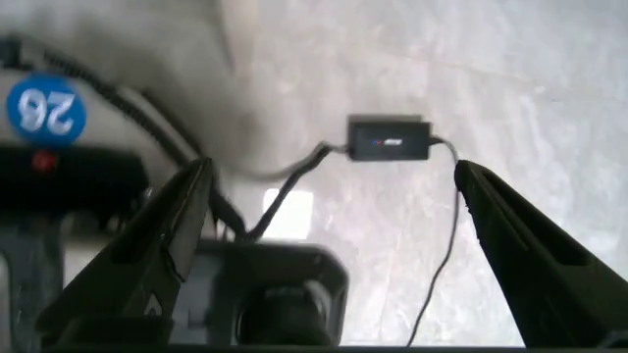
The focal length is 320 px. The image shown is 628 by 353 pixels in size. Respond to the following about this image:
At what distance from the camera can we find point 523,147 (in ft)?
2.843

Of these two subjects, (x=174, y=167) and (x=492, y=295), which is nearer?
(x=174, y=167)

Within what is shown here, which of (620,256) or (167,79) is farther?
(620,256)

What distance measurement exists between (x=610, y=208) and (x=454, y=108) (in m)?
0.630

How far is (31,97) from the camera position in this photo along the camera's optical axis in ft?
1.438

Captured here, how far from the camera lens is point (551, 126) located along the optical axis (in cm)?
87.4

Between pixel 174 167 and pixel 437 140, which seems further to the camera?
pixel 437 140

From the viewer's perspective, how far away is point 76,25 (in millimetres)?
635

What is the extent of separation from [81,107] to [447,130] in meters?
0.776

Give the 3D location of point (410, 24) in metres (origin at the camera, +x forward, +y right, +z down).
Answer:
(0.764, 0.238, -0.363)

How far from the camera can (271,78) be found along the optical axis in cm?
73.1

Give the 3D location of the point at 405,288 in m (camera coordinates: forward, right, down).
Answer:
(0.882, 0.261, 0.318)

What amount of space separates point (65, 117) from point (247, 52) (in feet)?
1.258

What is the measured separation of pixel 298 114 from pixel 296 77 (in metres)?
0.083

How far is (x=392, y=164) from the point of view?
0.813 m

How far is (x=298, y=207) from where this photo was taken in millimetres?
797

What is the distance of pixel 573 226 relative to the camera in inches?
37.32

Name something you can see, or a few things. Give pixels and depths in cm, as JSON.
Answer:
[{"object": "black adapter", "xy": [390, 139], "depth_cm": 75.4}]
